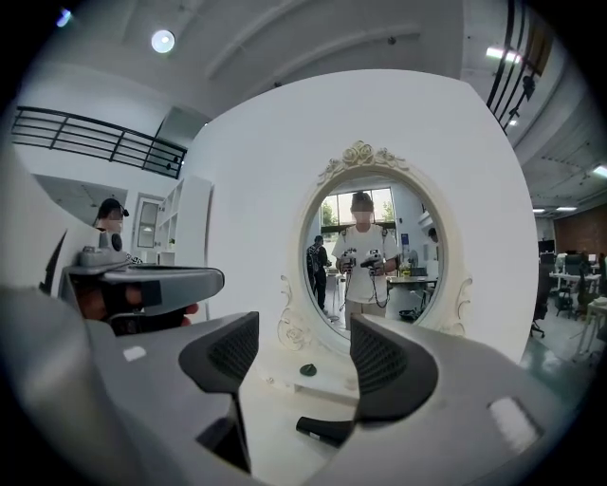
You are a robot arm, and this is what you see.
Where along the depth axis is pixel x=414, y=183, counting from the camera? In centimeters, please. Format: JSON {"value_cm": 33.4}
What's nearer the camera in this picture, pixel x=222, y=218 or pixel x=321, y=137? Format: JSON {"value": "pixel x=321, y=137"}
Am I right that pixel x=324, y=132 is closer to the camera than pixel x=383, y=136, or not? Format: JSON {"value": false}
Depth to pixel x=374, y=202, please. In centimeters, please. Format: JSON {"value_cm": 42.3}
How far off is pixel x=414, y=183 from pixel x=321, y=137? In centimeters, please. Format: JSON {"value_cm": 40.5}
